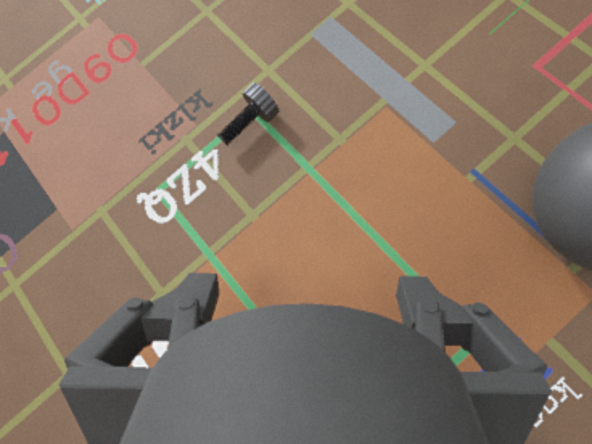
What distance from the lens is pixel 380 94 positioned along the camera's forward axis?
0.686 feet

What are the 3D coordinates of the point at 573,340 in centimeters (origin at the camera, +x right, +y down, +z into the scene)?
(11.5, 4.9, 16.0)

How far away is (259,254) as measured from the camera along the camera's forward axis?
0.196 meters

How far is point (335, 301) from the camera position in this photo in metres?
0.182

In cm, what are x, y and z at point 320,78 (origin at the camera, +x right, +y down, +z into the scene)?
(1.4, -7.6, 21.8)

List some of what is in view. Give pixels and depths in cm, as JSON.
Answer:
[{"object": "bolt", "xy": [250, 113], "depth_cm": 20.5}]

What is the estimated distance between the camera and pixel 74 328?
20.2cm

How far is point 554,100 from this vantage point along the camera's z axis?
7.53 inches

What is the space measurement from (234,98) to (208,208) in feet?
0.207

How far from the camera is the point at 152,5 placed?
0.255m

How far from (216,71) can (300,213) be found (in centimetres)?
9.8

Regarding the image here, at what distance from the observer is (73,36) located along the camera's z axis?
0.849ft

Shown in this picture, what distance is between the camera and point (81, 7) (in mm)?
265
